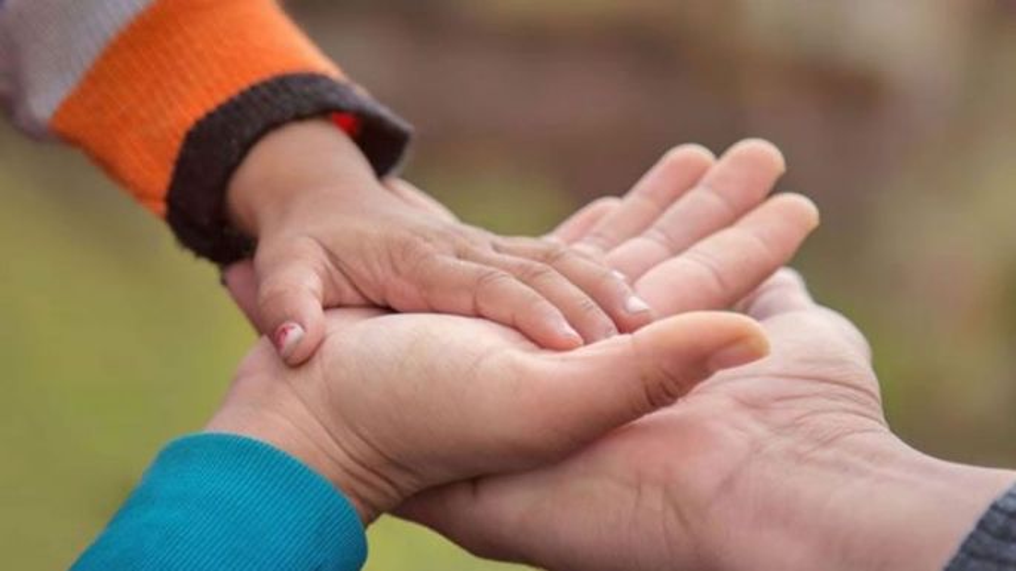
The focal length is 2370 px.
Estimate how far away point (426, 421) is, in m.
0.540
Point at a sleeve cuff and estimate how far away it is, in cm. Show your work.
Pixel: (246, 131)
Opposite edges: (166, 208), (365, 95)
Size in the image = sqrt((365 - 166)^2 + (208 - 95)^2) = 229 px
Real size ≈ 6.3 cm
Distance from the camera = focal length * real size / size in the image = 2370 * 6.3 / 229 = 65.2 cm
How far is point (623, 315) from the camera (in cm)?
56.8
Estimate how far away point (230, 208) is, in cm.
65.5
